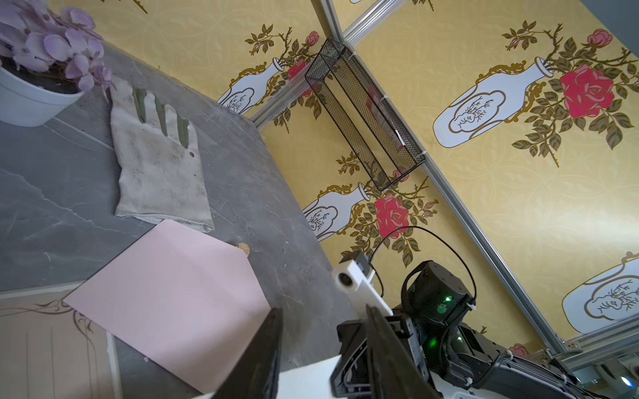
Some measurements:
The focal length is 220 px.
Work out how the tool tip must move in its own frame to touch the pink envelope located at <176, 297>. Left 170 millimeters, down 131 millimeters and forward 119 millimeters.
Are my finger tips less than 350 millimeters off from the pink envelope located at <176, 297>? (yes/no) Yes.
